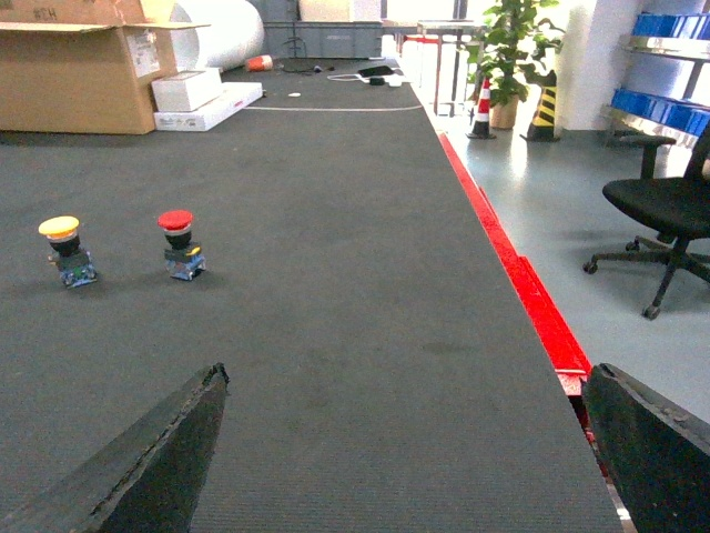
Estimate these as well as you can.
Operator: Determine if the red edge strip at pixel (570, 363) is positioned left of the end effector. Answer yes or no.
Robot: No
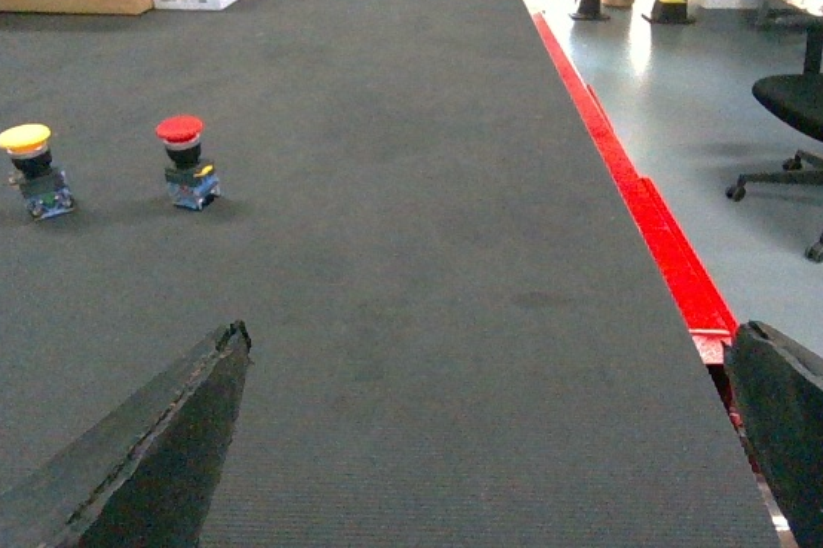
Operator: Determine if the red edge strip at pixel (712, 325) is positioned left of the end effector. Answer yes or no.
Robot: No
